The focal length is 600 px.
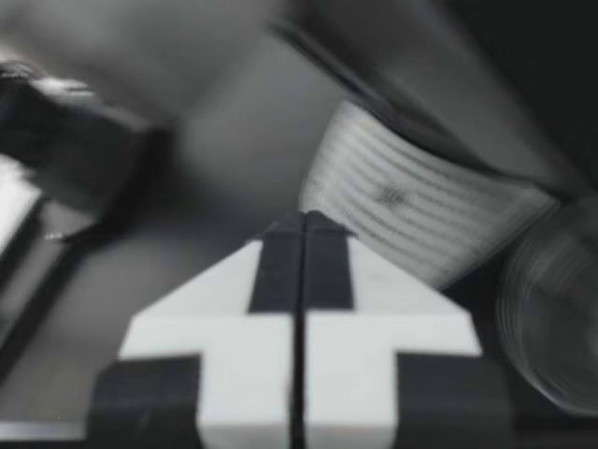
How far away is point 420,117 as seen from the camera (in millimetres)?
298

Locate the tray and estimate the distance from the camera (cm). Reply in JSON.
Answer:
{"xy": [411, 207], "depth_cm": 36.1}

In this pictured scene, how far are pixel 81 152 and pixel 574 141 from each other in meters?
0.561

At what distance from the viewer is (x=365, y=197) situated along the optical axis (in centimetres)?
38.9

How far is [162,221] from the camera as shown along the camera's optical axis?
0.623 meters

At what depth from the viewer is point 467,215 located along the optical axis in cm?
33.1

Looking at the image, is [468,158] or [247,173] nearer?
[468,158]

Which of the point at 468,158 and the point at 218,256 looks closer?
the point at 468,158

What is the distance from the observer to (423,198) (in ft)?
1.170

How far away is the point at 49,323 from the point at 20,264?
0.194m

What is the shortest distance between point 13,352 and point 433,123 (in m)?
0.645

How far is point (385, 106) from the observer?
317mm

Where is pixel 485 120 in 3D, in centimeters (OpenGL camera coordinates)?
(7.9, 4.7, -24.9)

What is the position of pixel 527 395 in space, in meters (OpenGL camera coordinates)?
(0.114, -0.080, -0.293)

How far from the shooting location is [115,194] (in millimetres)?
680

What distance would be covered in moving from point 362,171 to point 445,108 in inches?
5.66

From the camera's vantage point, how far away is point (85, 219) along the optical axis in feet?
2.298

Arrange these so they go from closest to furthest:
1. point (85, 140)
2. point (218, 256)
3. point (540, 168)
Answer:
point (540, 168), point (218, 256), point (85, 140)
